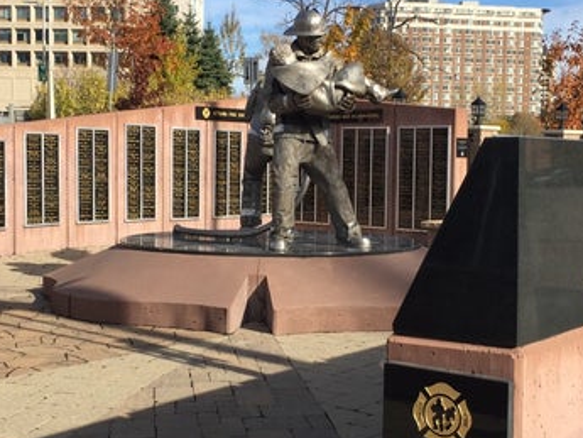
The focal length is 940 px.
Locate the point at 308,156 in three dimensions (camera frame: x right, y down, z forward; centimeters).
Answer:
(18, -65, 981)

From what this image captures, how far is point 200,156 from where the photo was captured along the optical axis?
16.8 m

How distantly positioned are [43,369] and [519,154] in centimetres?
494

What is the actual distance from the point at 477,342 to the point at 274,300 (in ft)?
18.3

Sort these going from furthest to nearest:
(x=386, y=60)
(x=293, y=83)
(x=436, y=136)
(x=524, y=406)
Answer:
(x=386, y=60), (x=436, y=136), (x=293, y=83), (x=524, y=406)

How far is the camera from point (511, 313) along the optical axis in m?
3.25

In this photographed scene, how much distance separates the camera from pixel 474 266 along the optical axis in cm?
329

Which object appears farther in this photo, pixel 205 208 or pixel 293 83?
pixel 205 208

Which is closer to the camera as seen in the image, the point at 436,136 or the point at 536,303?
the point at 536,303

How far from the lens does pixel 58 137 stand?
14830mm

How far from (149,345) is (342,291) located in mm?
2010

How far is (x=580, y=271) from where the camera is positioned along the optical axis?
3597 millimetres

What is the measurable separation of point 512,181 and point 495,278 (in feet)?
1.11

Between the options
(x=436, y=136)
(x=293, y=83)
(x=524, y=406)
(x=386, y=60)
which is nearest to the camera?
(x=524, y=406)

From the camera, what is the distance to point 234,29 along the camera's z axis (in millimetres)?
59914

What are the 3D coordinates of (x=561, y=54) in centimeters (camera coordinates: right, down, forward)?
(1277, -774, 4447)

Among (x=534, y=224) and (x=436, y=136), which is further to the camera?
(x=436, y=136)

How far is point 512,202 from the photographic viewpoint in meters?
3.24

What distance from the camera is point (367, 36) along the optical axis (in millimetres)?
34826

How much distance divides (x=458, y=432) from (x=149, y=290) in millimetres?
6202

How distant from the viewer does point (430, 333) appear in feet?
11.1

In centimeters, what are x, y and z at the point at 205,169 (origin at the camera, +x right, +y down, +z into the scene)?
(-155, -88, 1693)

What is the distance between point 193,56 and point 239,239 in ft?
104
